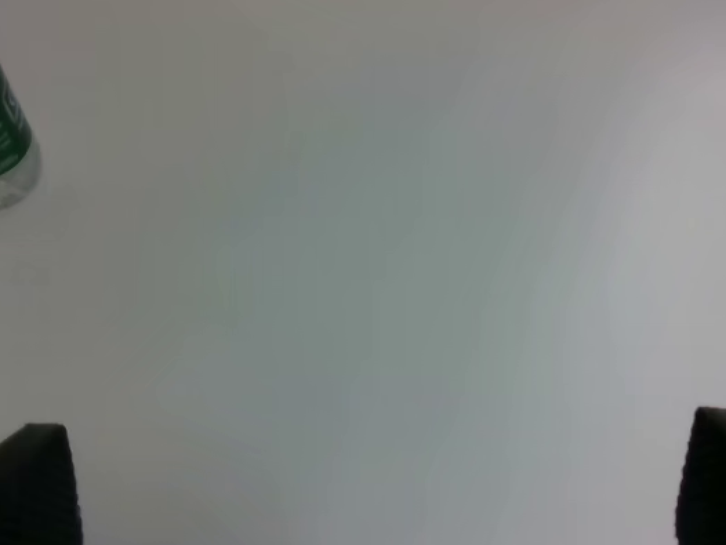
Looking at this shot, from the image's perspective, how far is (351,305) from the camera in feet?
1.271

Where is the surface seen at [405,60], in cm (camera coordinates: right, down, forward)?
(2.4, -12.3, 48.5)

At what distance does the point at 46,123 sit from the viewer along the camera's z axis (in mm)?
435

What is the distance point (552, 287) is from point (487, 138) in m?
0.099

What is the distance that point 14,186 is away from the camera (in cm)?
38.7

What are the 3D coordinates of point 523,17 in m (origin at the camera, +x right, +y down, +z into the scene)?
(0.098, -0.156, 0.517)

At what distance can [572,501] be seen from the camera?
0.339 metres

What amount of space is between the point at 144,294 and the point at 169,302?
0.012 metres

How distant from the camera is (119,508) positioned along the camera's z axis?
1.072 ft

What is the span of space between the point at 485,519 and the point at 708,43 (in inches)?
13.37

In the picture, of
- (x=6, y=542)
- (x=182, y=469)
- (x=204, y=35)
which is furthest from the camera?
(x=204, y=35)

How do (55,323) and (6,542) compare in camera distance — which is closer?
(6,542)

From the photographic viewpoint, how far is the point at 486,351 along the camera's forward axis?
14.91 inches

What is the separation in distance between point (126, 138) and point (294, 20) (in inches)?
5.22

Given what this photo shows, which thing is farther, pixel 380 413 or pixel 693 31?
pixel 693 31

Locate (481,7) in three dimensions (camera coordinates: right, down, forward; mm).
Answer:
(73, -163, 519)

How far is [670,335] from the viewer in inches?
15.28

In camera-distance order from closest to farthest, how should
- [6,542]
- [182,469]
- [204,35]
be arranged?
[6,542] → [182,469] → [204,35]

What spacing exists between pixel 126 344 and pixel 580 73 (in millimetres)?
300

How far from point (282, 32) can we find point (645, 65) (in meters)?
0.215

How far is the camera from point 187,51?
0.476 m

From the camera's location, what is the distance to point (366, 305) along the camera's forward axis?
1.273ft
